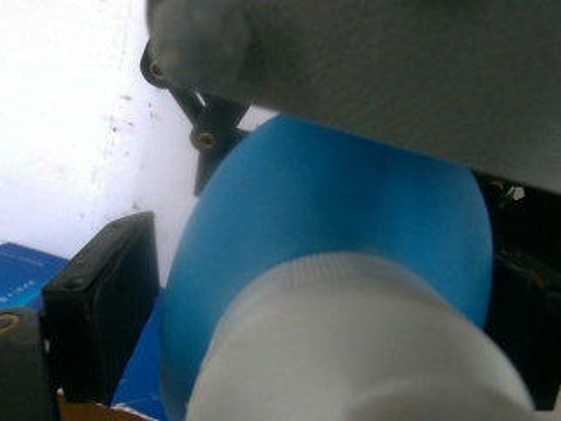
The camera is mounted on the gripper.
- Estimate how far from the lens the spot at column 454, row 271 is. I need it in inches.
- Approx. 3.5 inches
- Ranking the spot at column 121, row 79 and the spot at column 230, row 188 by distance from the camera, which comes out farther?
- The spot at column 121, row 79
- Looking at this photo, is the spot at column 11, row 44 or the spot at column 92, row 390 farther from where the picture was taken?
- The spot at column 11, row 44
- Can you measure the spot at column 60, row 78 to the spot at column 454, row 271? I need it in inches.
- Approx. 14.8 inches
- For this image, determine the depth of the spot at column 49, row 195. I need it in inches.
- Approx. 14.4 inches
- Please report the distance between the lens and the spot at column 60, row 78. I need it in inches.
- Approx. 13.4 inches
